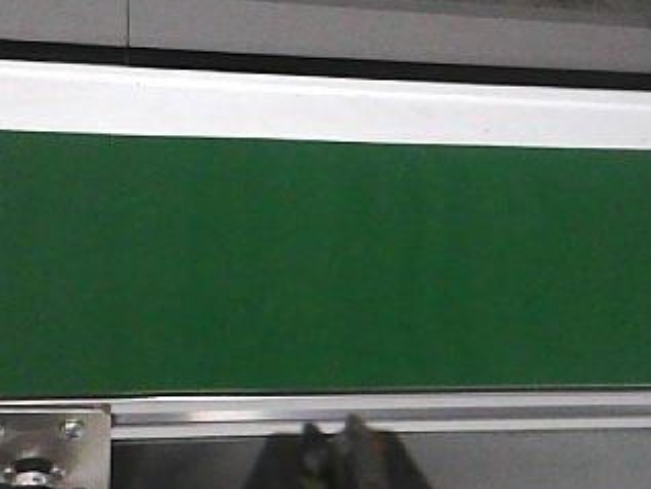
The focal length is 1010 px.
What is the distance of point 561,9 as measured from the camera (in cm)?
64.0

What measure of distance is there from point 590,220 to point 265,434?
0.600 feet

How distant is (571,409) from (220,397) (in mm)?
128

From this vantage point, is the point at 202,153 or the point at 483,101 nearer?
the point at 202,153

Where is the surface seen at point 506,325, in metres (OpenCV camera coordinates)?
(0.069, 0.031, 0.385)

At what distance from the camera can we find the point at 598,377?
370mm

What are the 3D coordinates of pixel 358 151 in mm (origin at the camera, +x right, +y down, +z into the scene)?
(15, -43, 464)

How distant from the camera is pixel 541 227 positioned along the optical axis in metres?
0.436

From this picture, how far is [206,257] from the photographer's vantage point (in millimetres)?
393

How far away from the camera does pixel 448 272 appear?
1.330 feet

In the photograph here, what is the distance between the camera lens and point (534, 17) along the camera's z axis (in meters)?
0.643

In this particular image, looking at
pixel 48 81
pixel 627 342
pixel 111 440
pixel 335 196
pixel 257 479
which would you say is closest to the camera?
pixel 257 479

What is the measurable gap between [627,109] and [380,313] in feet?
1.157

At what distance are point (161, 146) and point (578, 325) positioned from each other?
19.3 cm

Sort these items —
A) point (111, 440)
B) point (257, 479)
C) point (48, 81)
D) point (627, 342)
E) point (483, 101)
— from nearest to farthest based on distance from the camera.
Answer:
point (257, 479), point (111, 440), point (627, 342), point (48, 81), point (483, 101)

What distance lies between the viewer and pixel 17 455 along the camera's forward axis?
33.5 cm

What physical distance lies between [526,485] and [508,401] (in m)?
0.077

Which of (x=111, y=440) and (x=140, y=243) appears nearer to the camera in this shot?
(x=111, y=440)

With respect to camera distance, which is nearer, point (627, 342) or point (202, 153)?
point (627, 342)

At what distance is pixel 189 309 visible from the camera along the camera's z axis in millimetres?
369

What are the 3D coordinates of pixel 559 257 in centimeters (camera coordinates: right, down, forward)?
(9.8, 0.6, 42.2)

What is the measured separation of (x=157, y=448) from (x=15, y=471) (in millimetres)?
82

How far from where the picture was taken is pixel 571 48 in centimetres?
66.6
